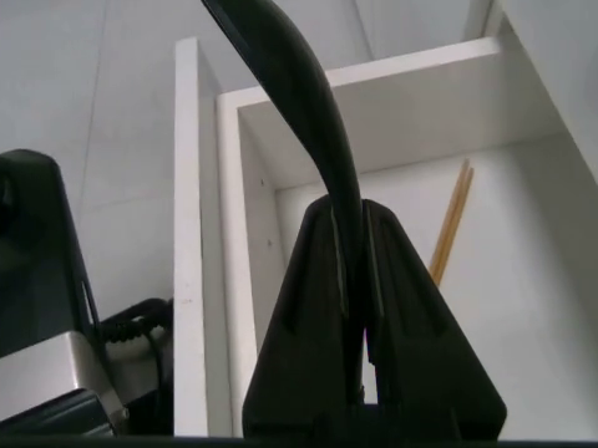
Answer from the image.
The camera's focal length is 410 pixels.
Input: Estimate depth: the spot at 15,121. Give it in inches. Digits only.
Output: 46.8
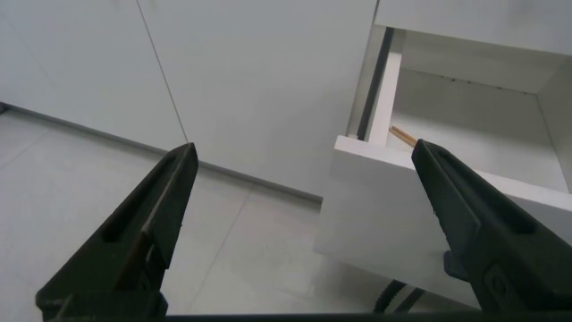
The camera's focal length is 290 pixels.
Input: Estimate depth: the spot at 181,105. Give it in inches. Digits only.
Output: 24.8
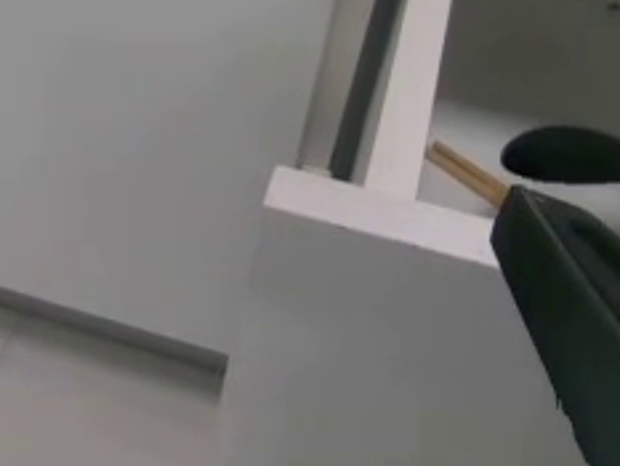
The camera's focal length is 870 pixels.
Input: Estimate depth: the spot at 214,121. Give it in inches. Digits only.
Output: 21.1
